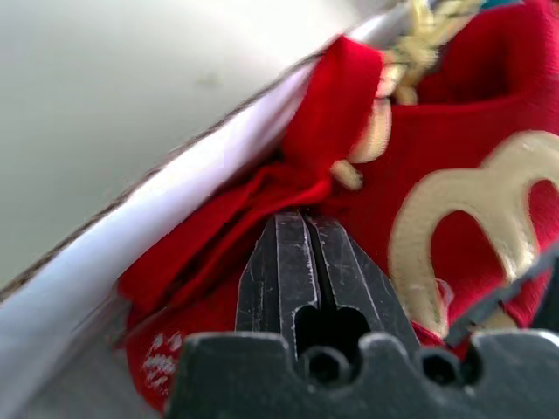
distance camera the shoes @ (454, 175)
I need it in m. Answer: 0.089 m
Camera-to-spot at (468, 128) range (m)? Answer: 0.090 m
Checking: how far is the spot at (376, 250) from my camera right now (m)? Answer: 0.095 m
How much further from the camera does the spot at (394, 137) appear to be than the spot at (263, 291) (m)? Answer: 0.032 m
